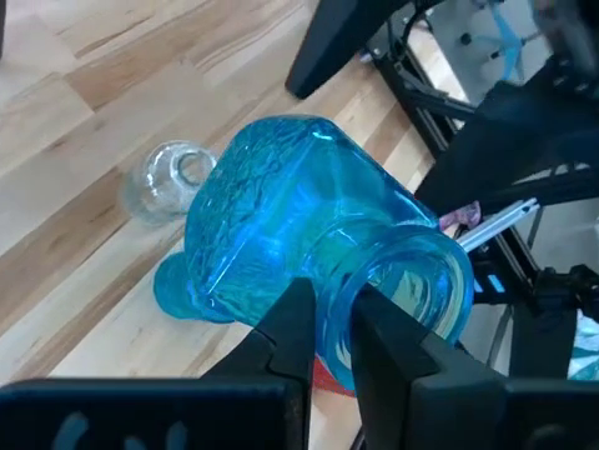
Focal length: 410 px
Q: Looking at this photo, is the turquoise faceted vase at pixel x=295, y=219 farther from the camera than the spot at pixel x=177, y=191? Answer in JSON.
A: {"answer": false}
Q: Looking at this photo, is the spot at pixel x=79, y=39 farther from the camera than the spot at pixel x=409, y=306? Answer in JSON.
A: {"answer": true}
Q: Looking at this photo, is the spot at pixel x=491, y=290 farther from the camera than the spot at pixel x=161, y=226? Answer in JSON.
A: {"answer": true}
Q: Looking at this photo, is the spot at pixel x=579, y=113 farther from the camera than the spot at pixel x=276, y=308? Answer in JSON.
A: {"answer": true}
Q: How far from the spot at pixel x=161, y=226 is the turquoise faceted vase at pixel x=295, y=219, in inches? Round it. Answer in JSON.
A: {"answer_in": 12}
